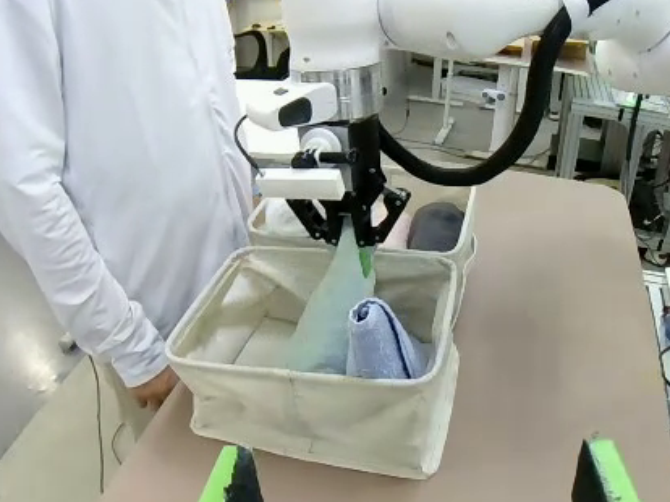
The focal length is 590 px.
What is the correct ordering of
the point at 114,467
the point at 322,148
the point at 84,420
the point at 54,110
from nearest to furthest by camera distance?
1. the point at 322,148
2. the point at 54,110
3. the point at 114,467
4. the point at 84,420

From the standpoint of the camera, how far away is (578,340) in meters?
0.731

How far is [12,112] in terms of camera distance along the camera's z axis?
0.604m

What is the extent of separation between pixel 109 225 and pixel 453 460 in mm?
536

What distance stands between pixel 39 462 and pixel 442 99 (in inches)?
157.41

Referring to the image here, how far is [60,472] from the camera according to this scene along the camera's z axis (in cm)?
158.8

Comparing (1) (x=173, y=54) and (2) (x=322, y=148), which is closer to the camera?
(2) (x=322, y=148)

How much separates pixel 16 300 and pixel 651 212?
304.2cm

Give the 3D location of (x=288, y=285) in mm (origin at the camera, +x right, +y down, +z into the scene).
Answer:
(-58, 43, 730)

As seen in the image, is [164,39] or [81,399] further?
[81,399]

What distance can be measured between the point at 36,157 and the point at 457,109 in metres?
4.346

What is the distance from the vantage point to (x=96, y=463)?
1.617 m

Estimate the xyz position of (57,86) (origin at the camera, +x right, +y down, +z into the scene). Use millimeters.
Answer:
(-339, -202, 643)

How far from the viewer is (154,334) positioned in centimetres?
80.9

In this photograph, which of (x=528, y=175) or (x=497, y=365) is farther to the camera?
(x=528, y=175)

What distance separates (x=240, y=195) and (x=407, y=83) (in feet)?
14.544

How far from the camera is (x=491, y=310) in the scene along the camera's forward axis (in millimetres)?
795

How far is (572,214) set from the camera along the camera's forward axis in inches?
40.54

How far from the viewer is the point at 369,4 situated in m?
0.477

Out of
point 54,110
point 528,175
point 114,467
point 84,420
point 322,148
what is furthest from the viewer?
point 84,420

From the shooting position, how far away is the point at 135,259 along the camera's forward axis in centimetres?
80.3

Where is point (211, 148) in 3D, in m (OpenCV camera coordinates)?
(-0.185, -0.153, 0.854)

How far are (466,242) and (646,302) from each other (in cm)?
32.6
